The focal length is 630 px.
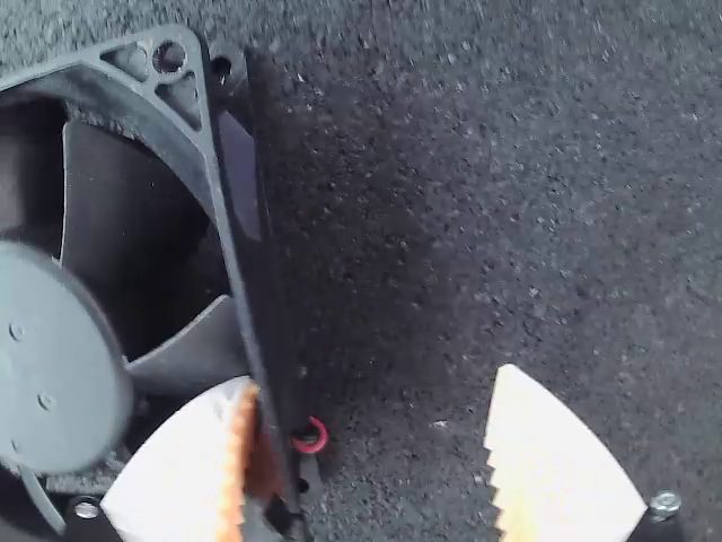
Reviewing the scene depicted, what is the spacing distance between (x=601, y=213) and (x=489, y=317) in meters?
0.029

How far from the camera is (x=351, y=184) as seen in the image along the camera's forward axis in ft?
0.359

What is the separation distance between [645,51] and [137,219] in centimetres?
9.6

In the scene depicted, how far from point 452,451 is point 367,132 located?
0.066m

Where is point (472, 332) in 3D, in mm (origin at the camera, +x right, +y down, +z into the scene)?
(19, 9, 116)

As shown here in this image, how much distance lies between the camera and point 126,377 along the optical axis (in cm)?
9.0

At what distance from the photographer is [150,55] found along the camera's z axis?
71mm

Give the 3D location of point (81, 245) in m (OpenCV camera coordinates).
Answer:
(-0.044, -0.006, 0.086)

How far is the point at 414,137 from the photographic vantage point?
10.7 centimetres

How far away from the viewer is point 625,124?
104mm

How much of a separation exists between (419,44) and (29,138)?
2.70 inches

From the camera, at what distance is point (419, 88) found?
0.104 metres

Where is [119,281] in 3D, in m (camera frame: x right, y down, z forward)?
(-0.040, 0.000, 0.092)

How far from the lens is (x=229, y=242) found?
0.267 feet

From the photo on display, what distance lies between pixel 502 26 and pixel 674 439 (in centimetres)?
9.5

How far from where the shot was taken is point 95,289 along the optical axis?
0.289ft

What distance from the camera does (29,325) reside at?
87 millimetres

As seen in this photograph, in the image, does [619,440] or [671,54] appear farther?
[619,440]

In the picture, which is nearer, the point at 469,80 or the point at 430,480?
the point at 469,80

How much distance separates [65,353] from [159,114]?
0.042 meters
